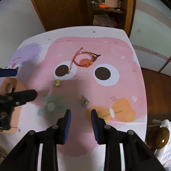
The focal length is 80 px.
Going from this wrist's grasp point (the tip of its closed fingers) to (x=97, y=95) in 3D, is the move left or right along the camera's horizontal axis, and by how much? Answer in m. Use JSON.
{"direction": "right", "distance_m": 0.034}

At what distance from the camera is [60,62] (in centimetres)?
23.4

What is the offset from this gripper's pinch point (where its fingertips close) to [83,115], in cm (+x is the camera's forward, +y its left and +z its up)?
(3.5, -0.3, -1.9)

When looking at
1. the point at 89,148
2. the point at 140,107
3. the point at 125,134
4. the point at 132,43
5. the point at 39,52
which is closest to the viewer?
the point at 125,134

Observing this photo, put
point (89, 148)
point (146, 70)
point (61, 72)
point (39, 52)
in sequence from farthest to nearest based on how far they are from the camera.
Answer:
point (146, 70), point (39, 52), point (61, 72), point (89, 148)

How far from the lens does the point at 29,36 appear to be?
84.8cm

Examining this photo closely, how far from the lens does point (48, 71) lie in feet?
0.736

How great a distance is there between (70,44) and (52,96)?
0.202 metres

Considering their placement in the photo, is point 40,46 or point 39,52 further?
point 40,46

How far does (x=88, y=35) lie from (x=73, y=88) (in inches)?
9.58

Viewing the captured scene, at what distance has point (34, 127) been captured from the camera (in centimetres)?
15.2

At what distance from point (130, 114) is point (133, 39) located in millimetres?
829

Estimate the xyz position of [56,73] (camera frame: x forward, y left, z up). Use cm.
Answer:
(21.8, 8.2, 3.6)

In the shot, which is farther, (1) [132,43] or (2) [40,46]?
(1) [132,43]

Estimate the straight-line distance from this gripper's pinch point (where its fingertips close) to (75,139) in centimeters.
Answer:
7.0

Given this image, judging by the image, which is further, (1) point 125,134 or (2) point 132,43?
(2) point 132,43

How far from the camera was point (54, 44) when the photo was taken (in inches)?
11.36

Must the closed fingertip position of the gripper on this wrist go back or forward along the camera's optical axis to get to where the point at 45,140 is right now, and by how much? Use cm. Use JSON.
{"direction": "back", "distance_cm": 7.6}

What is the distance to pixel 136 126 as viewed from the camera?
0.449 feet

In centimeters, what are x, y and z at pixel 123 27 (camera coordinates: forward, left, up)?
(55.3, -36.6, 55.4)

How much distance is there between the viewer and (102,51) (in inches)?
9.55

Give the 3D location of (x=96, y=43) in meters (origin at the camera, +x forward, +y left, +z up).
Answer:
(0.264, -0.040, 0.152)

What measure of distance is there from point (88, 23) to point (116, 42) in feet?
3.947

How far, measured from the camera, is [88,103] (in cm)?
17.3

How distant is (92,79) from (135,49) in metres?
0.885

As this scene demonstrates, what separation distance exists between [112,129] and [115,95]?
11.4 cm

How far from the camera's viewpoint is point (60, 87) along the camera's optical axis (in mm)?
196
